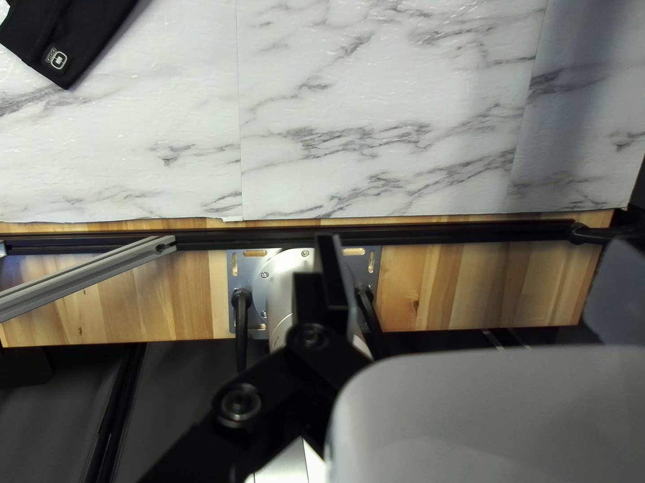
The depth of the spot at pixel 189,246 is 52.7 centimeters.
In this image, the depth of the spot at pixel 165,392 is roughly 95.8 centimeters.
In camera coordinates, the spot at pixel 607,212 has a depth of 60.9 centimeters.
